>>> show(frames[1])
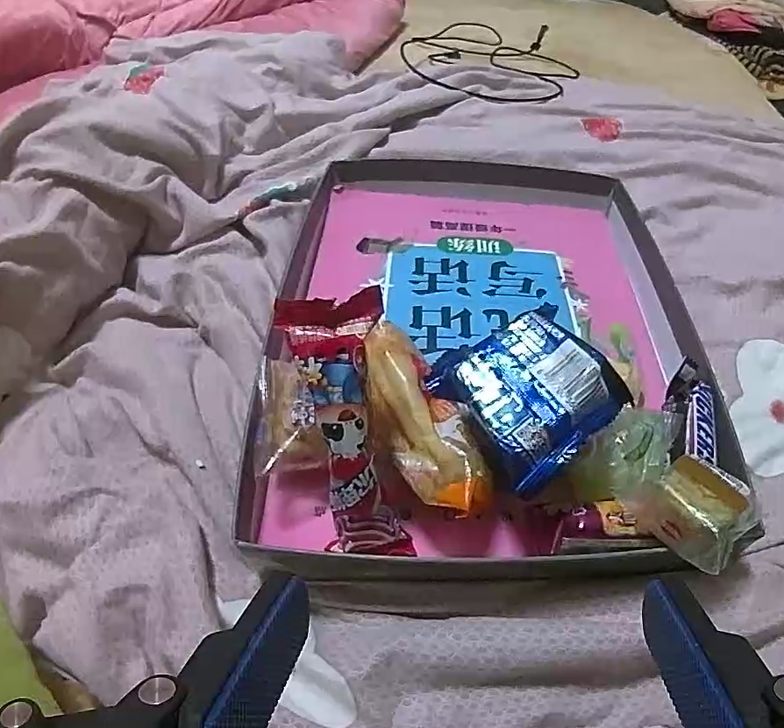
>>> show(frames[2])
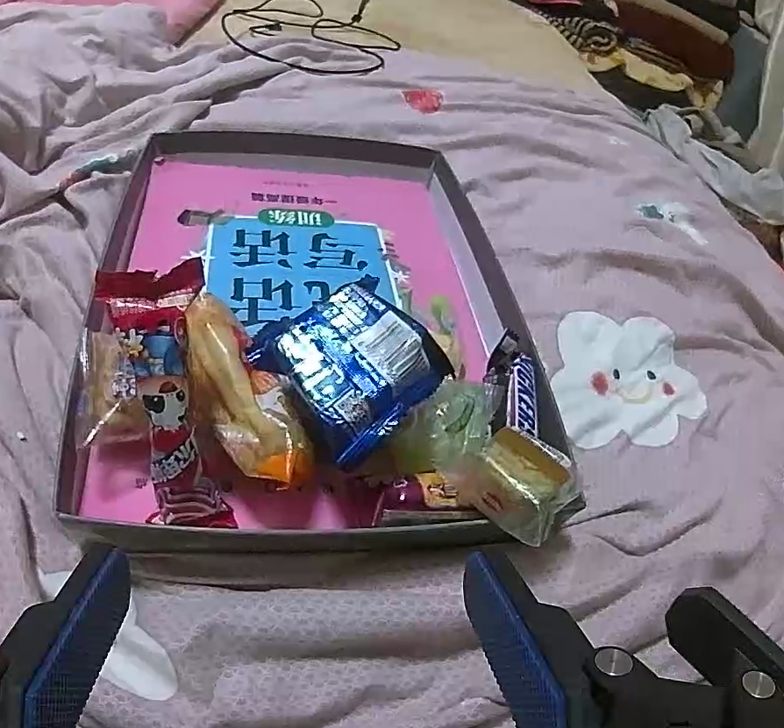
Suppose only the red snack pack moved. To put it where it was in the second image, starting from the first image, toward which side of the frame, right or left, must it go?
left
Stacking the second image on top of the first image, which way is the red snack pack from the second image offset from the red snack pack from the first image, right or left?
left
